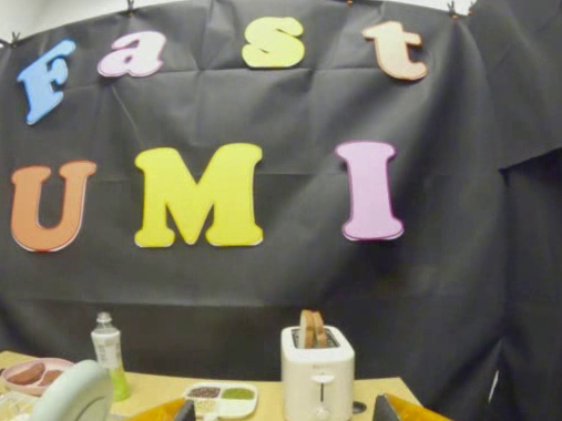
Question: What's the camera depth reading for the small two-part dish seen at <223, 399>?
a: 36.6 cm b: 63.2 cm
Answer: b

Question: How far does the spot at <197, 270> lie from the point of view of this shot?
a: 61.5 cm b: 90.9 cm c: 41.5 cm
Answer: b

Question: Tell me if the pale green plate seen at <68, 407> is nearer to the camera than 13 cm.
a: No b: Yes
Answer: a

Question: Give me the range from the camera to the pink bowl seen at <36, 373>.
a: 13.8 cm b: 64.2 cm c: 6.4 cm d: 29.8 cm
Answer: b

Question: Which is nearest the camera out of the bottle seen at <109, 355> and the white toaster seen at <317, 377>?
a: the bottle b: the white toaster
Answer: b

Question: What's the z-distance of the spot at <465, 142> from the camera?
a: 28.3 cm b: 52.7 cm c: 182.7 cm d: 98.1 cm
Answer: d

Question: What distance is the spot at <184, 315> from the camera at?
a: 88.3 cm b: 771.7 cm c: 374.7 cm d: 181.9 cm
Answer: a

